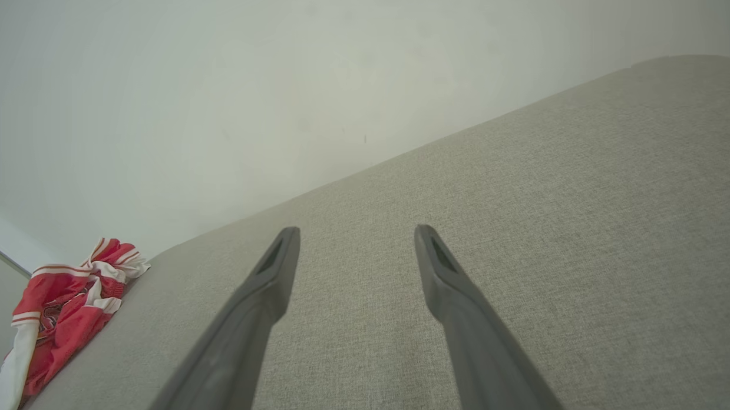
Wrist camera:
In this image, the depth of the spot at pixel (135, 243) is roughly 84.9 centimeters.
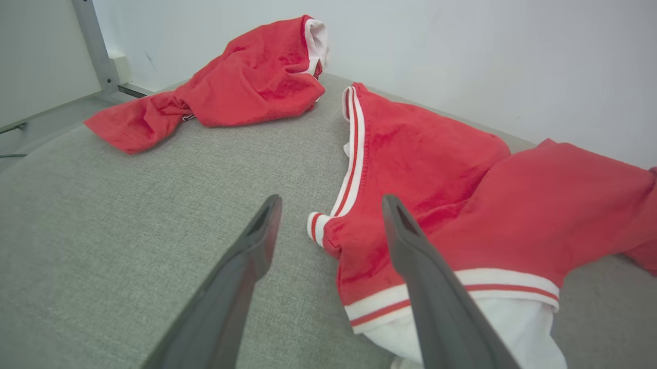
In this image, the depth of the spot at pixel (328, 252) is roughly 17.6 centimeters.
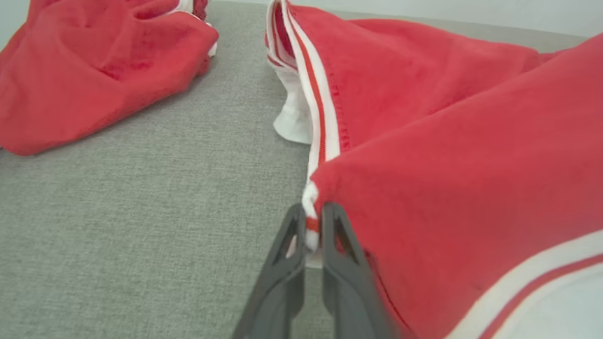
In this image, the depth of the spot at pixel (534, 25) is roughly 55.8 centimeters.
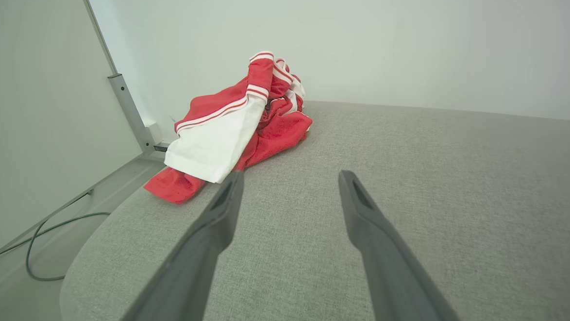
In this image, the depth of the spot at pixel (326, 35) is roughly 62.1 centimeters.
